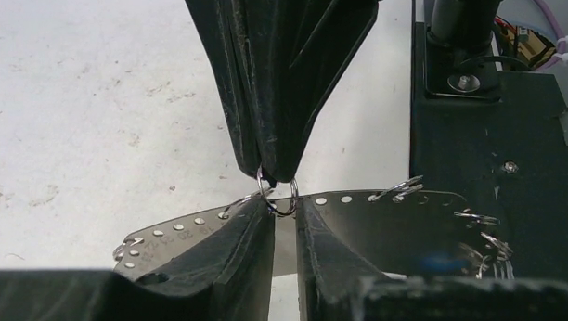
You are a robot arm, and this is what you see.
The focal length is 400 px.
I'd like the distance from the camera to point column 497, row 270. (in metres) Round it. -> 0.26 metres
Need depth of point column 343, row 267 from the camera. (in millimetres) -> 81 millimetres
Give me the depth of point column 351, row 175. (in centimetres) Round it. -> 33 centimetres
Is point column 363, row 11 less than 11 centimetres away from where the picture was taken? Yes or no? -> No
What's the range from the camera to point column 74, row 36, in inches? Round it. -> 21 inches
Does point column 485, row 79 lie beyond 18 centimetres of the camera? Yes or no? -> Yes
